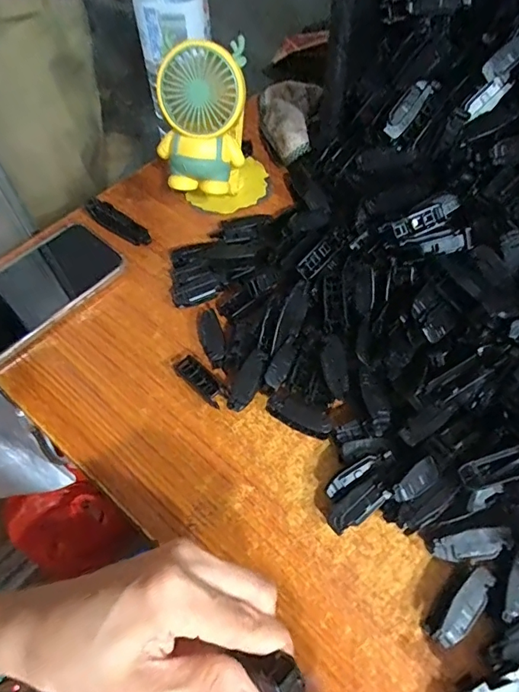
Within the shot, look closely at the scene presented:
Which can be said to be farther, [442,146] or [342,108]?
[342,108]

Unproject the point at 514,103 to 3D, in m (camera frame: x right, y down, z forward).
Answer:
(0.195, -0.185, 0.354)

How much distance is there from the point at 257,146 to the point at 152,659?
48.2cm

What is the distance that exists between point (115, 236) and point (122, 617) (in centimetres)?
35.2

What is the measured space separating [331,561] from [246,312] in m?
0.192

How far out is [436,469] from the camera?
0.281m

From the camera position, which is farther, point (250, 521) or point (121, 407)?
point (121, 407)

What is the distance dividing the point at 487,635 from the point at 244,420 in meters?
0.194

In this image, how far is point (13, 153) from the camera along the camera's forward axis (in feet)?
1.912

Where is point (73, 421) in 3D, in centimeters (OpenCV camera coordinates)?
(-13.7, 5.6, 34.0)

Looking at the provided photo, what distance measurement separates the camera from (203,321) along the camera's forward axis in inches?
14.68

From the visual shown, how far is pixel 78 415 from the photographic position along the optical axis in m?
0.342

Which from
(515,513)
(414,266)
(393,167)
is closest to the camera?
(515,513)

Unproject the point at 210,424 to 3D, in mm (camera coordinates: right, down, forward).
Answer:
(-36, 58, 340)

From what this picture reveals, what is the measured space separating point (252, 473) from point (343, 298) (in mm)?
147

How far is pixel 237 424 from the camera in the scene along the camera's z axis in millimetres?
340

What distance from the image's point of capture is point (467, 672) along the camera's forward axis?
0.837 feet

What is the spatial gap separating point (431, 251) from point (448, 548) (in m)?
0.198

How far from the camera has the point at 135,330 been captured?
0.387 meters

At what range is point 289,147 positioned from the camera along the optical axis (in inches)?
17.81

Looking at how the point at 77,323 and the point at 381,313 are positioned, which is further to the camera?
the point at 77,323

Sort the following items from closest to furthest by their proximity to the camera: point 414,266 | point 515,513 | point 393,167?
point 515,513 → point 414,266 → point 393,167

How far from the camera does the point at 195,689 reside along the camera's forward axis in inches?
7.56
